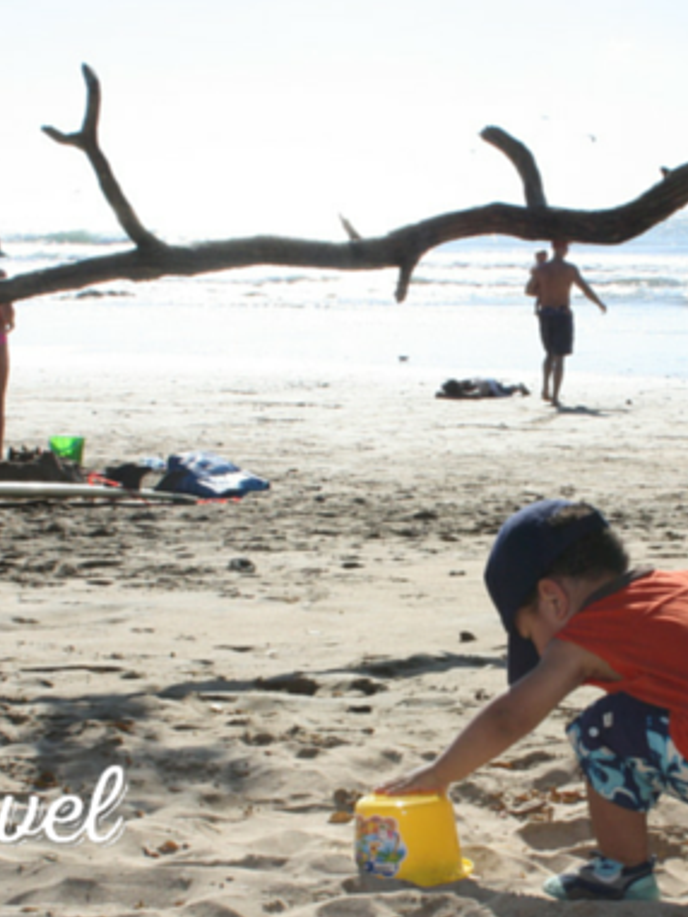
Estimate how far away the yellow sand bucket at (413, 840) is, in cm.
303.1
